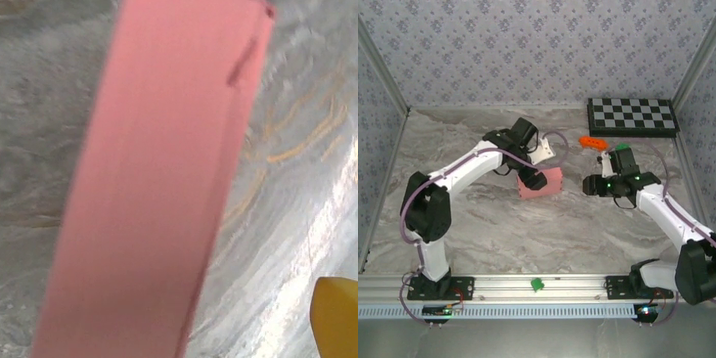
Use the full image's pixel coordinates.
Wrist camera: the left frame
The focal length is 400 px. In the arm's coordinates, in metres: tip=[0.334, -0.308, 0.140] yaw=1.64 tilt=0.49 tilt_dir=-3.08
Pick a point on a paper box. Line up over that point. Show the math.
Paper box: at (159, 182)
Spot straight below the gripper: (144, 281)
Gap right in the image ~ 0.004 m
Gap up in the image ~ 0.027 m
Image right, in the arm's axes = (cos(yaw), sin(yaw)) = (cos(1.64), sin(1.64)) = (-0.069, 0.998)
Image up, in the arm's axes = (-sin(yaw), cos(yaw)) = (-0.998, -0.069)
Move = gap right * image right + gap up * image up = 0.004 * (-0.069, 0.998) + 0.027 * (-0.998, -0.069) = (-0.027, 0.002) m
Goal = tip + move = (0.334, -0.308) + (-0.027, 0.002) = (0.307, -0.306) m
Length of the move = sqrt((-0.027)**2 + 0.002**2) = 0.027 m
Lined up before the move (within 0.02 m)? 0.027 >= 0.02, so no
